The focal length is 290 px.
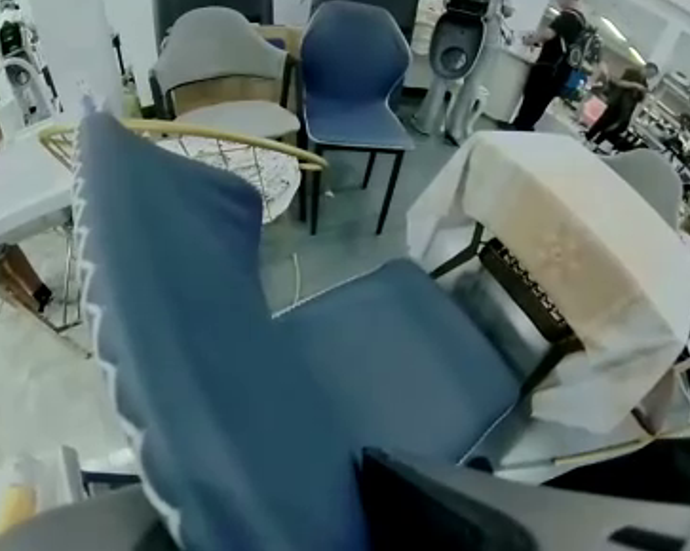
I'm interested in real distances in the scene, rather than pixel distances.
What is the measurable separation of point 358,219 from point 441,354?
929 millimetres

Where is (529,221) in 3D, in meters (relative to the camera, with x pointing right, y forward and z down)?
(0.389, 0.556, -0.123)

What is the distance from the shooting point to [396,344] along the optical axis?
495 mm

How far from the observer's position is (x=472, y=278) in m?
1.251

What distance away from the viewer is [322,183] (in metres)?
1.454

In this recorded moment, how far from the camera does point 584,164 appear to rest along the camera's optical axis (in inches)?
27.96

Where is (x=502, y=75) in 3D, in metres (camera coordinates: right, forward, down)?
(1.589, 2.473, -2.075)

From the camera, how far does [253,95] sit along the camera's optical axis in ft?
3.644

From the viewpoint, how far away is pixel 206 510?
50mm

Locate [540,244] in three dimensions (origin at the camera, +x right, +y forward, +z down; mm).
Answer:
(410, 545, -75)

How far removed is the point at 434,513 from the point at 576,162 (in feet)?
3.254

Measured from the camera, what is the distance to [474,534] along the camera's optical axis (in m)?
0.050

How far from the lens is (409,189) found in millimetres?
1573

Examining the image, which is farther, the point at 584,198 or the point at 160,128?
the point at 584,198

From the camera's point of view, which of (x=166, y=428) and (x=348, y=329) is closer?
(x=166, y=428)

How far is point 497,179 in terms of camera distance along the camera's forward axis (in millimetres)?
593

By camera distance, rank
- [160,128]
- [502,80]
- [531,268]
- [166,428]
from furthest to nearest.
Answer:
[502,80] > [531,268] > [160,128] > [166,428]

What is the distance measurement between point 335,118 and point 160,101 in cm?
60.8

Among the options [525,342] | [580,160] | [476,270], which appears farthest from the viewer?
[476,270]

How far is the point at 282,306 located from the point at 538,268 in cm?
77.2

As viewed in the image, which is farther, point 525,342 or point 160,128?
point 525,342

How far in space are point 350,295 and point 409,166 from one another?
1.454 meters

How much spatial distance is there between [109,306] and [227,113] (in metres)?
1.132
